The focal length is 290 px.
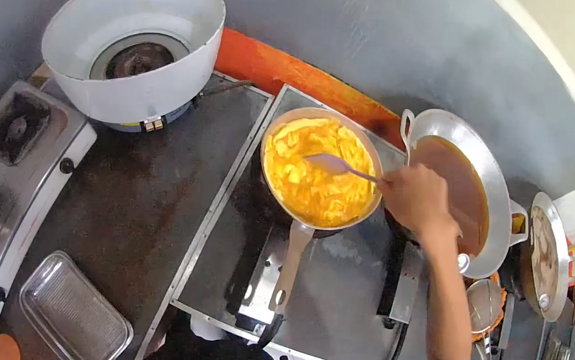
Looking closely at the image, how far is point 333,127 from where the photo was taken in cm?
72.3

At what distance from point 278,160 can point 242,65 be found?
61.2cm

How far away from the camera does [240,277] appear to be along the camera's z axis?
0.703 metres

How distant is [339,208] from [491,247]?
550mm

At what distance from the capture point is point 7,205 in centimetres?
45.7

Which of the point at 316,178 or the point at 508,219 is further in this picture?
the point at 508,219

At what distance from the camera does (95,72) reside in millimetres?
668

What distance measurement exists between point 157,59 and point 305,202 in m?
0.598

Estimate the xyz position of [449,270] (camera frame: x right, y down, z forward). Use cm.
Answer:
(21.3, 11.4, 31.5)

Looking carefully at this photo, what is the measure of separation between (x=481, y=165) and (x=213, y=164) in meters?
0.890

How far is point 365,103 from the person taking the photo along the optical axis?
1.032m

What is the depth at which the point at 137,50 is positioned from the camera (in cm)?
70.4

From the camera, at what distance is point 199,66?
1.964 feet

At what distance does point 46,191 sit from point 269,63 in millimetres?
884

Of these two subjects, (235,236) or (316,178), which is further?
(235,236)

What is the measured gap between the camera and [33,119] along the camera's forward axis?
55.2 centimetres

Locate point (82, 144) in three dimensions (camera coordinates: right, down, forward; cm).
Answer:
(-55.2, -9.9, 62.9)

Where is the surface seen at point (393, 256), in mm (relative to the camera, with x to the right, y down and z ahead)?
(334, 235, 829)

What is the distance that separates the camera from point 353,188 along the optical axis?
2.245 ft

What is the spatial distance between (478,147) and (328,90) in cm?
60.4
